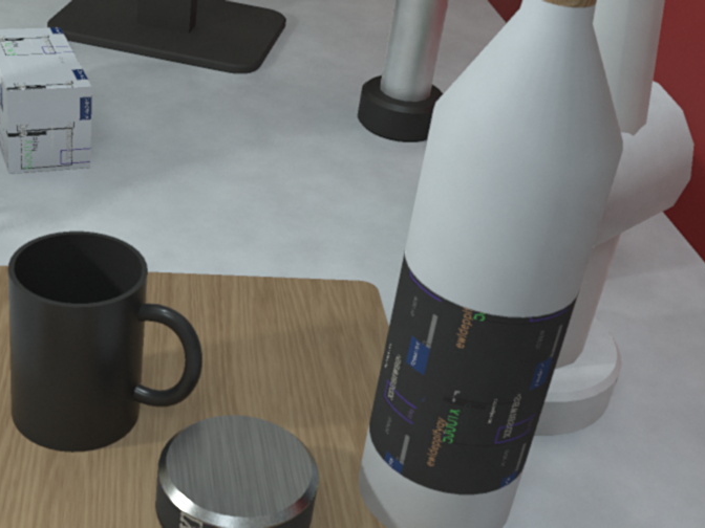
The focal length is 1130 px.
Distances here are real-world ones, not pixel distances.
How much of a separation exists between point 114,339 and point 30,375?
5.2cm

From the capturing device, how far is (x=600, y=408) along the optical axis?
2.332 ft

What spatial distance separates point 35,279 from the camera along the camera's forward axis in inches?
24.86

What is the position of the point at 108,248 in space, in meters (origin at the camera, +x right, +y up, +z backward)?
(-0.139, 0.009, -0.636)

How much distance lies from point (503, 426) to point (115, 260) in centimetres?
23.7

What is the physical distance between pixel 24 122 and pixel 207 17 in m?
0.375

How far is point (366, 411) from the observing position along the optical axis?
697mm

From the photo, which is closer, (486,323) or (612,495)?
(486,323)

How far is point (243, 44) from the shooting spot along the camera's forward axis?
44.65 inches

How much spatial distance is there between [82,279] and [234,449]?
14.0 centimetres

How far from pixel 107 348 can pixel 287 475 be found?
0.117 metres

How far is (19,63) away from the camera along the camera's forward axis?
2.870 ft

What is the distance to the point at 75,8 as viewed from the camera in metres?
1.150

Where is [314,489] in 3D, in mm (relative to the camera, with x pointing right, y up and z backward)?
(-20, -118, -587)

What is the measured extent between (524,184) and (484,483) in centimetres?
17.8

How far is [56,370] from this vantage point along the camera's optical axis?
0.596m

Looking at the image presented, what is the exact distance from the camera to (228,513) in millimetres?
559

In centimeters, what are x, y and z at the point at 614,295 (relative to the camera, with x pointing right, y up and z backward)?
(19.6, -2.4, -85.3)

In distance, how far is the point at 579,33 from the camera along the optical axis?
1.588ft
